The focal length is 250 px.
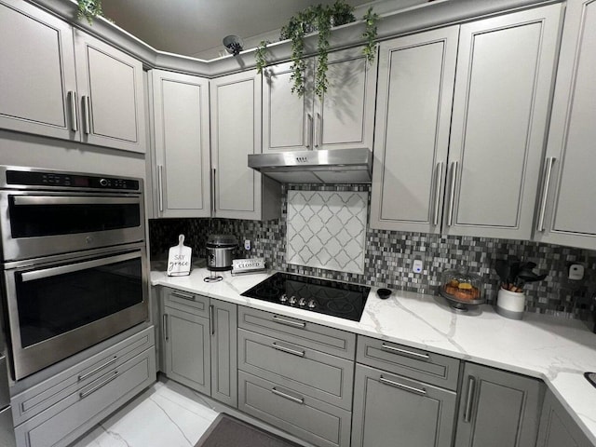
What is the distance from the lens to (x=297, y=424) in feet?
4.81

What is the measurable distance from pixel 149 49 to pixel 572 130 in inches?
93.0

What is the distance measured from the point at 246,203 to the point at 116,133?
890 millimetres

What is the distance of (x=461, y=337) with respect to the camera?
116 cm

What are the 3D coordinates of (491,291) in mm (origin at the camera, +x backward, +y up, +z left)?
(-1523, -419, -1183)

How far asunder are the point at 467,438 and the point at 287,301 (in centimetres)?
102

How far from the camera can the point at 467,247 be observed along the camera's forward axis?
155cm

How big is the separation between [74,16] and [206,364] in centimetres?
216

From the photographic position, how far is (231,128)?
183cm

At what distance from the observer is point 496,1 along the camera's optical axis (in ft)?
3.73

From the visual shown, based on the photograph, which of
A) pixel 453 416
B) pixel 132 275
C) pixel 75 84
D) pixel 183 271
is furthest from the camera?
pixel 183 271

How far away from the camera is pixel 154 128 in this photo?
175cm

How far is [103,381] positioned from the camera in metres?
1.51

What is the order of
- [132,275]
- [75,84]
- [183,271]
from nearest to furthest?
[75,84] → [132,275] → [183,271]

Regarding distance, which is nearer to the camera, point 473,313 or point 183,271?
point 473,313

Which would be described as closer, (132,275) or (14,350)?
(14,350)

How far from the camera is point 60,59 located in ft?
4.12

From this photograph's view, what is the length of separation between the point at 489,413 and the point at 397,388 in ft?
1.17

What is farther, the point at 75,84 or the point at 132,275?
the point at 132,275

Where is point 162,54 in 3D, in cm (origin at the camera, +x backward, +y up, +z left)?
(-173, 117, 94)

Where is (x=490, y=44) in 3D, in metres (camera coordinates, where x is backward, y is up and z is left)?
(-1.17, 0.84, -0.90)

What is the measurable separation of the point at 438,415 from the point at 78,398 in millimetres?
1882

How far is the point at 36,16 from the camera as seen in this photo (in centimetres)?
117
